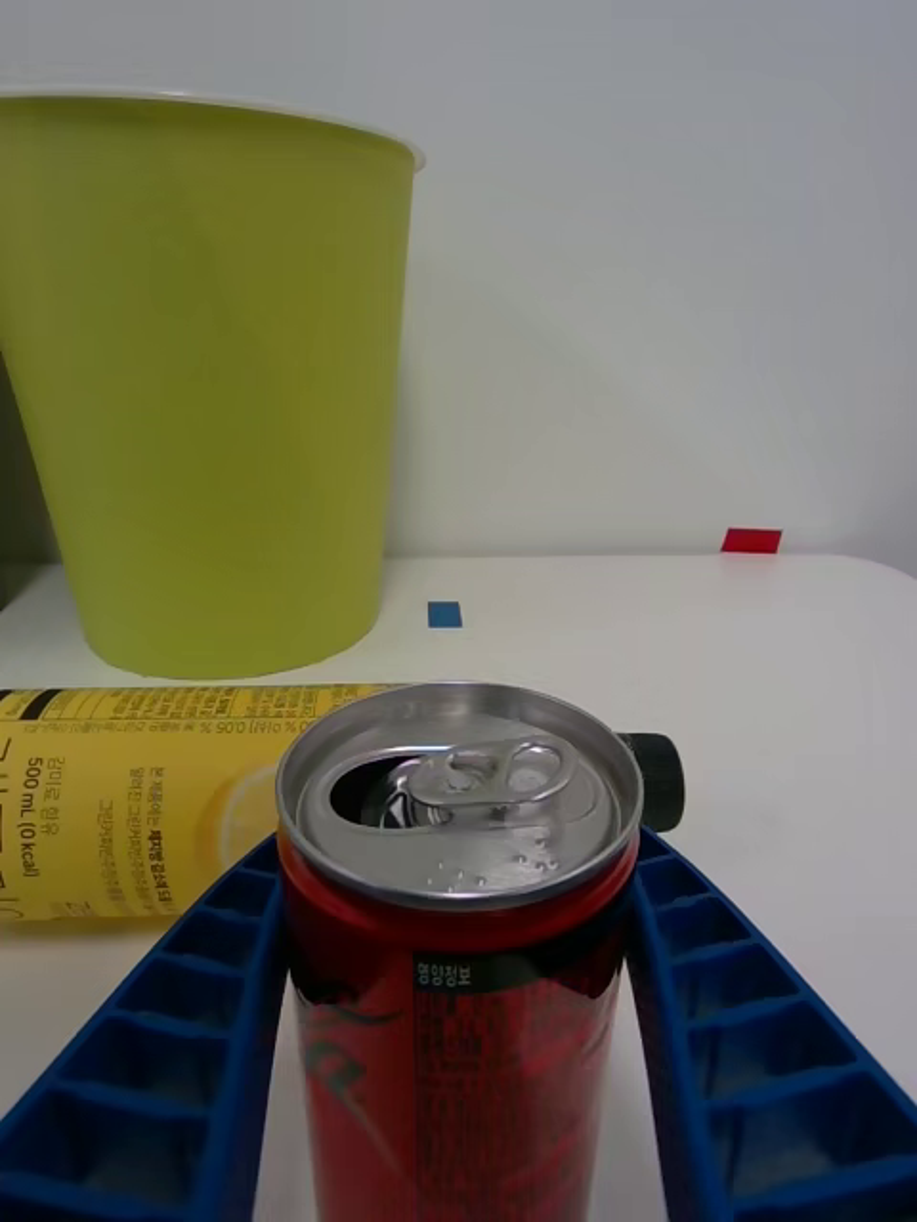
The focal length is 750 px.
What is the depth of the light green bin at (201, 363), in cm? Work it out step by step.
Real size ≈ 22.9 cm
Edges: (208, 104), (208, 676)
Size in the image = 676 - 104 = 572 px
Depth = focal length · real size / size in the image = 750 · 22.9 / 572 = 30.0 cm
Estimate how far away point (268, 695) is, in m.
0.212
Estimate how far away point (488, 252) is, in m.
0.454
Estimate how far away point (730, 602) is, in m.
0.464
